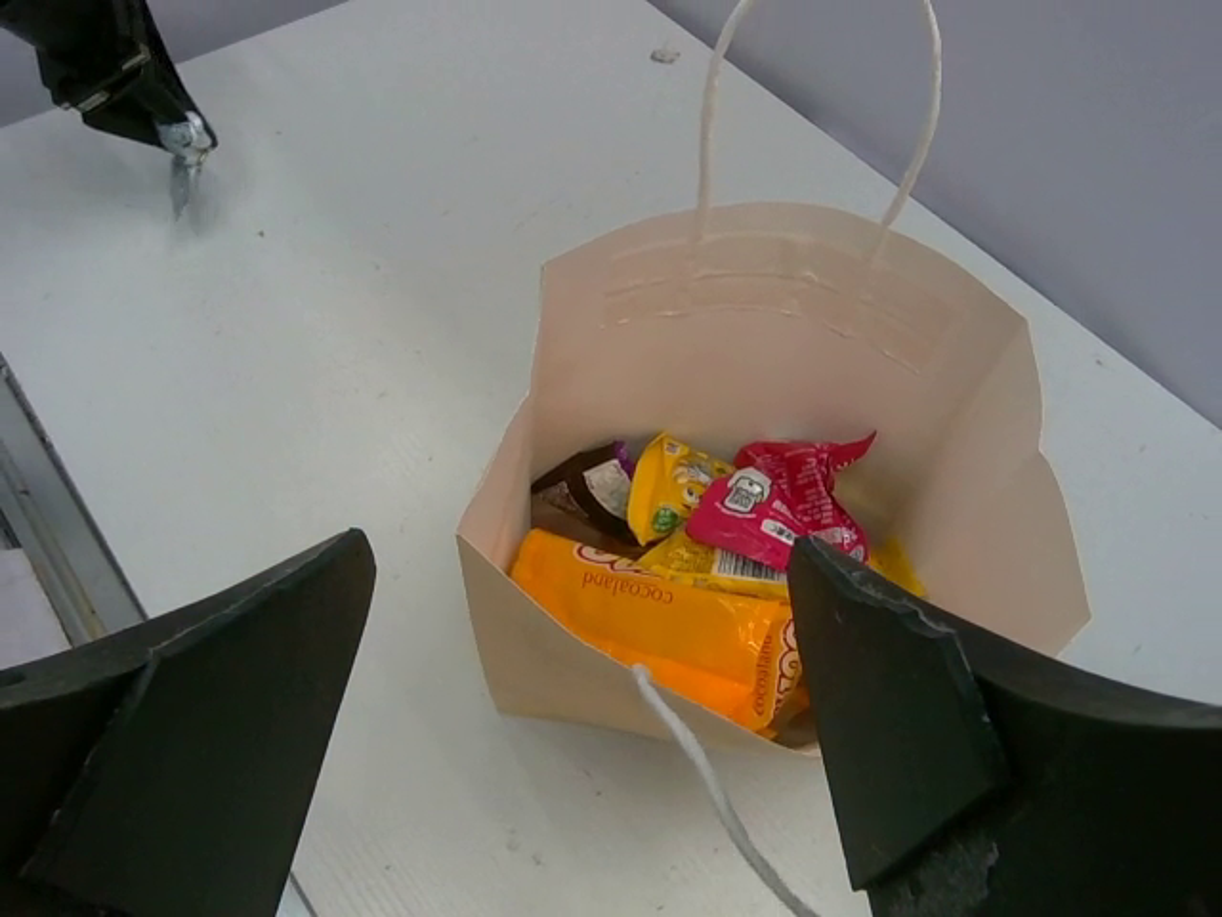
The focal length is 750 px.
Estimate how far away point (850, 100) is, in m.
0.692
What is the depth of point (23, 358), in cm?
55.0
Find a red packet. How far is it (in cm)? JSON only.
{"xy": [787, 499], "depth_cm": 37.7}
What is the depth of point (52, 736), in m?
0.065
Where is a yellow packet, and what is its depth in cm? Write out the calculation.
Pixel: (673, 488)
Edge pixels: (629, 526), (695, 450)
Span in pixels = sqrt((695 - 629)^2 + (526 - 450)^2) = 101 px
Real span: about 5.6 cm
Depth = focal length * real span / span in pixels = 750 * 5.6 / 101 = 41.6 cm
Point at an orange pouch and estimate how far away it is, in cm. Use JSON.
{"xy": [640, 616], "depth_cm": 31.0}
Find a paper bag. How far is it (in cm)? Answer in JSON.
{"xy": [802, 325], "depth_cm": 33.8}
